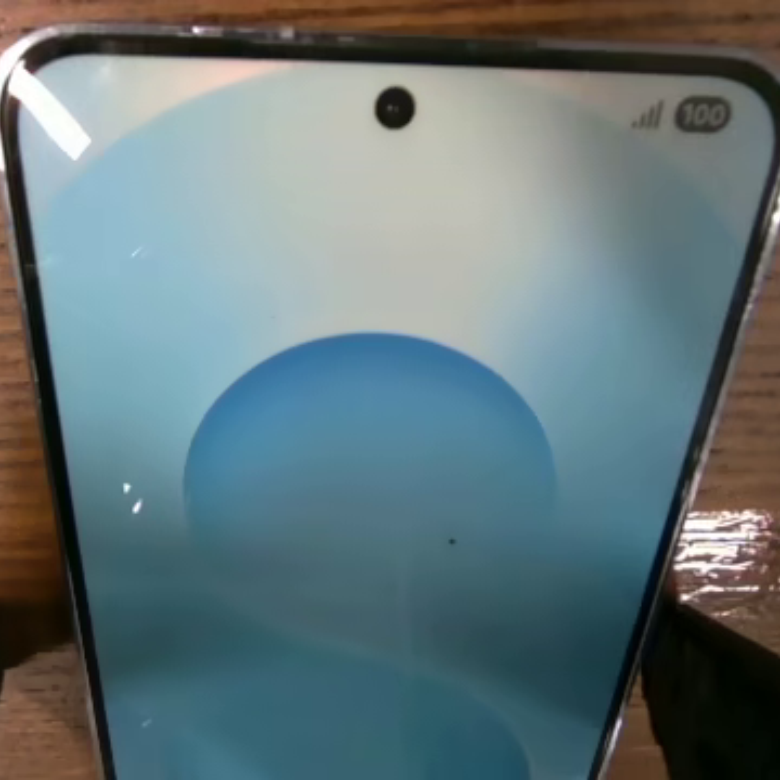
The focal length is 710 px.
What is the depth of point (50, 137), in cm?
6.2
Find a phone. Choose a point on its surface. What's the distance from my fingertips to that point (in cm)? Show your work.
Where the fingertips would meet: pixel (323, 641), depth ≈ 9.5 cm
Phone: pixel (388, 248), depth ≈ 6.5 cm
Forward = object depth - fingertip depth = 6.5 - 9.5 = -3.0 cm
Right of the fingertips ≈ 0.6 cm
Down from the fingertips ≈ -4.7 cm
Total distance = √(forward² + right² + down²) = √((-3.0)² + 0.6² + (-4.7)²) = 5.6 cm
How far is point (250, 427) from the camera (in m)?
0.074
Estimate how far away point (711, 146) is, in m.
0.062
